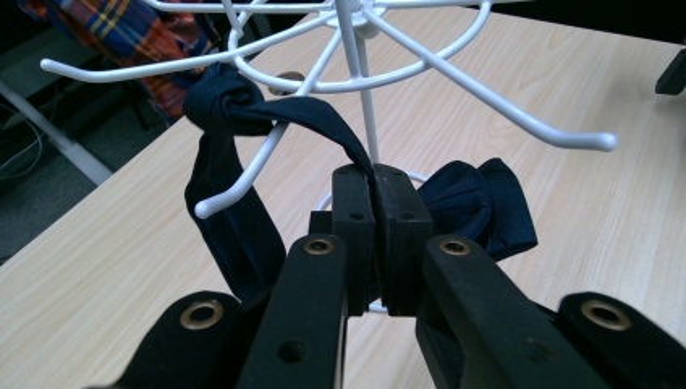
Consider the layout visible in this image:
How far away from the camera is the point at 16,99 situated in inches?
50.04

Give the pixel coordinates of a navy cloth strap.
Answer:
(235, 213)

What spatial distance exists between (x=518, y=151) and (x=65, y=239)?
465 millimetres

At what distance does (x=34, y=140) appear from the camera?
1.506m

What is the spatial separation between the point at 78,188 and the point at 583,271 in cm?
158.5

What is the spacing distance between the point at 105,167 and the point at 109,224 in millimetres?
1173

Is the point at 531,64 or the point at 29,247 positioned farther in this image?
the point at 531,64

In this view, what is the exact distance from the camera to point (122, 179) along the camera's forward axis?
1.302 ft

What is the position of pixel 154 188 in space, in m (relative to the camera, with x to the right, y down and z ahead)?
(-0.205, -0.005, 0.382)

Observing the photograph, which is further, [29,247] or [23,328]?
[29,247]

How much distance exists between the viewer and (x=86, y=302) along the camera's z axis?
0.309 meters

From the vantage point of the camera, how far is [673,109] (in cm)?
34.9

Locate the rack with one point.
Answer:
(356, 49)

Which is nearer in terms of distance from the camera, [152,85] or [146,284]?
[146,284]

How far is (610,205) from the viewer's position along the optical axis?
0.295m

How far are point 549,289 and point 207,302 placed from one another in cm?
27.3

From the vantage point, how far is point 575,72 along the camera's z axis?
1.313 ft

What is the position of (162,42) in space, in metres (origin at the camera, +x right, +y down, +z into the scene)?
(-0.434, -0.366, 0.845)

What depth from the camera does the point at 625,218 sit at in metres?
0.287
